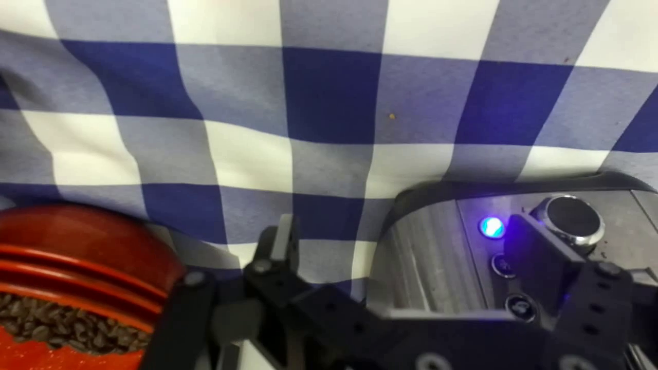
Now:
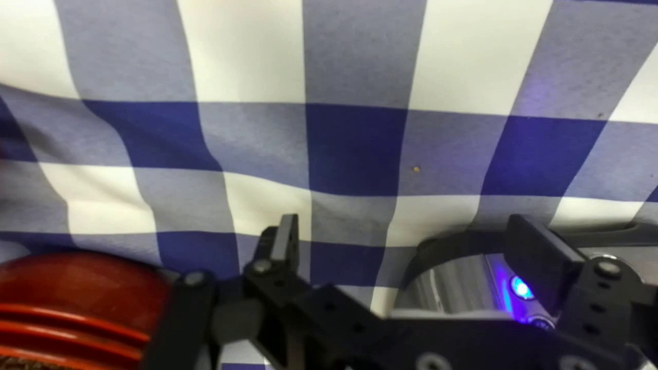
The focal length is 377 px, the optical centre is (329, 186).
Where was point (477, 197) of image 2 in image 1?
[451, 146]
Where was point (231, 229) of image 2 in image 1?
[215, 181]
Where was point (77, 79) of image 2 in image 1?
[55, 17]
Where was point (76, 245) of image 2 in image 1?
[63, 196]
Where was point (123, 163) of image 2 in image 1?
[105, 111]
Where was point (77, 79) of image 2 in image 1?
[54, 17]
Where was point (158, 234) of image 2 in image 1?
[143, 186]
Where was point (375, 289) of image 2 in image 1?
[356, 243]
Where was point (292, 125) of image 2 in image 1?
[269, 69]
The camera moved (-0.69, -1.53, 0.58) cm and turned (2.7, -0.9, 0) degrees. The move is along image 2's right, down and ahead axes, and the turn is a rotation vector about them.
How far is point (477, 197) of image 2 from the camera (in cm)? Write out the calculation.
Match in image 1: (451, 146)
Lens distortion: small
With the camera's turn undone = (451, 146) rotated by (-2.7, 0.9, 0) degrees = (457, 164)
Disparity in y = 164 - 197 = -33 px
Pixels from centre = 164 - 186 = -22 px
Depth = (focal length × move down - pixels from centre × move ahead) / disparity = (377 × (-1.53) - (-22) × 0.58) / (-33) = (-576.81 - (-12.76)) / (-33) = -564.05 / (-33) = 17.1 cm
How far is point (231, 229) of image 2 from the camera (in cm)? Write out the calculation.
Match in image 1: (215, 181)
Lens distortion: small
With the camera's turn undone = (215, 181) rotated by (-2.7, 0.9, 0) degrees = (221, 199)
Disparity in y = 199 - 229 = -30 px
Pixels from centre = 199 - 186 = 13 px
Depth = (focal length × move down - pixels from centre × move ahead) / disparity = (377 × (-1.53) - 13 × 0.58) / (-30) = (-576.81 - 7.54) / (-30) = -584.35 / (-30) = 19.5 cm
